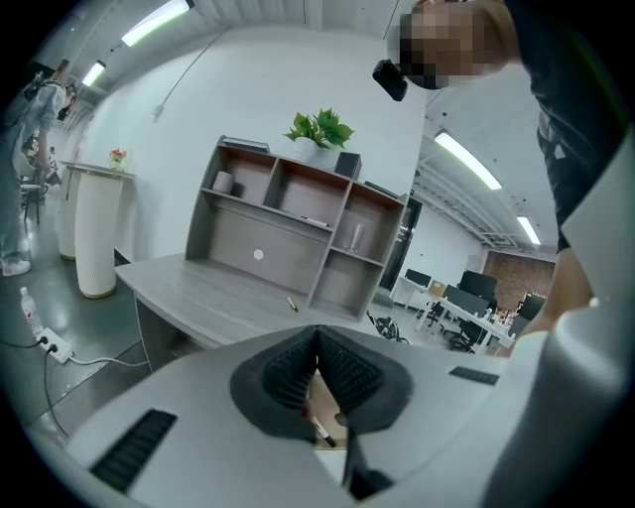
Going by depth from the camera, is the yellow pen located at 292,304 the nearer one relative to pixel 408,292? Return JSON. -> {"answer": true}
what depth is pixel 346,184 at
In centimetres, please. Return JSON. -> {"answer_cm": 57.7}
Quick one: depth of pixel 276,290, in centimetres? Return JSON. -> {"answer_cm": 65.5}
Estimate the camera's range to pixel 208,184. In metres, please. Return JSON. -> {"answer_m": 0.557}
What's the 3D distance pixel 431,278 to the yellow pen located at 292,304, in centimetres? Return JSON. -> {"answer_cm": 293.7}
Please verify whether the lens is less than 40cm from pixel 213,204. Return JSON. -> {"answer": false}
